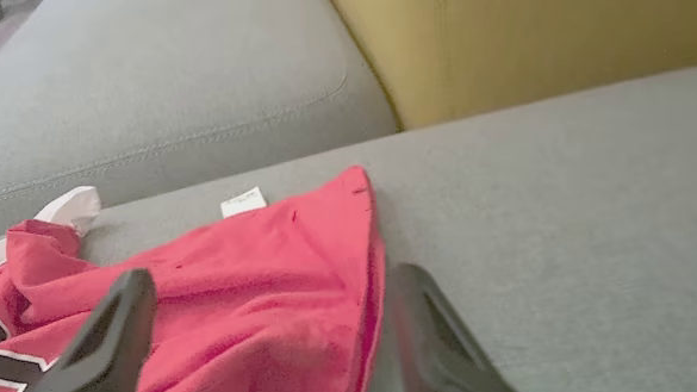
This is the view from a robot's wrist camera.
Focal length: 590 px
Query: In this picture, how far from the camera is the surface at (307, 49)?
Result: 62.5cm
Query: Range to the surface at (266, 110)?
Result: 55.3cm
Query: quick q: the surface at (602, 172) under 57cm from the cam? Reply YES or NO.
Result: YES
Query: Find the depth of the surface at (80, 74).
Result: 64.8cm
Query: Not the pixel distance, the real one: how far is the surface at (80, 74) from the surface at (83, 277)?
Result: 46.2cm
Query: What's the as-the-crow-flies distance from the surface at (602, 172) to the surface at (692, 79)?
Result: 14.4cm
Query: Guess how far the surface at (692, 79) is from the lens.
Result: 40.8cm
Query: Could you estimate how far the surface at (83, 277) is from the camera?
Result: 26.3cm
